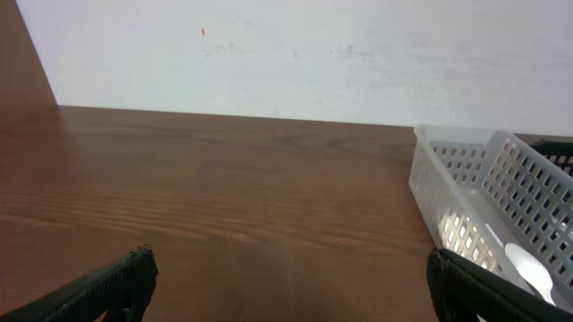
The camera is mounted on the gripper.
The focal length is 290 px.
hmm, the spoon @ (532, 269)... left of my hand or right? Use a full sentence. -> From the hand's current position, the spoon @ (532, 269) is to the right.
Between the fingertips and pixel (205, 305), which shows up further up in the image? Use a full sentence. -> In the image, the fingertips appear further up.
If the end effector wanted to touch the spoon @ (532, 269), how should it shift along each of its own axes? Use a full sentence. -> Using the gripper's own axes, the move from the fingertips to the spoon @ (532, 269) is 245 mm to the right, 153 mm down and 142 mm forward.
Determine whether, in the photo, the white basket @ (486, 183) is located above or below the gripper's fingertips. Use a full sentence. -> In the photo, the white basket @ (486, 183) is above the gripper's fingertips.
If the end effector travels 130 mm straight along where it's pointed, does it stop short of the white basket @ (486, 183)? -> Yep.
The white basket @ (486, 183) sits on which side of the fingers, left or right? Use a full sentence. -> To bring the tool in line with the white basket @ (486, 183), nudge it right.
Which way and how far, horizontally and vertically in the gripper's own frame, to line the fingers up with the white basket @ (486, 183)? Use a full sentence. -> To line the gripper up with the white basket @ (486, 183) in its own frame, it should move 277 mm to the right and 133 mm down.
